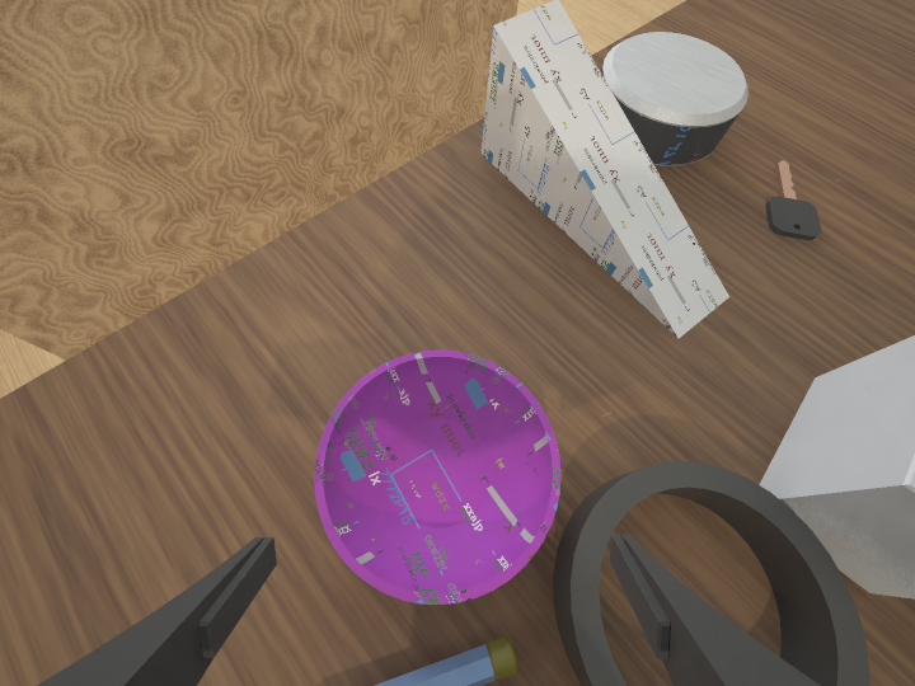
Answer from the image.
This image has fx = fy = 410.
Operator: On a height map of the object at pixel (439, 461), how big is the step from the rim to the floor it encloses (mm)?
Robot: 22 millimeters.
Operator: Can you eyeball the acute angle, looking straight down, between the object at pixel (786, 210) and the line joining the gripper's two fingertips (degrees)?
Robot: 78°.
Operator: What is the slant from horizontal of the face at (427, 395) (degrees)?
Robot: 37°.
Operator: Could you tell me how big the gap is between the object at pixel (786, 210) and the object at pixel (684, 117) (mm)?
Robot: 38 millimeters.
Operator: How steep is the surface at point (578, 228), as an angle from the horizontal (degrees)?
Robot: 90°.
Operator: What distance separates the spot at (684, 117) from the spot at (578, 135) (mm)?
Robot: 73 millimeters.
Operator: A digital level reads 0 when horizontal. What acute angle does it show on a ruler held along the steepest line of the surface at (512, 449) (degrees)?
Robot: 37°.
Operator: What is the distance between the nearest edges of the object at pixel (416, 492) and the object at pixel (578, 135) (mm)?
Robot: 89 millimeters.
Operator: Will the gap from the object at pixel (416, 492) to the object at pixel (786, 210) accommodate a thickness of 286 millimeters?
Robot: No.
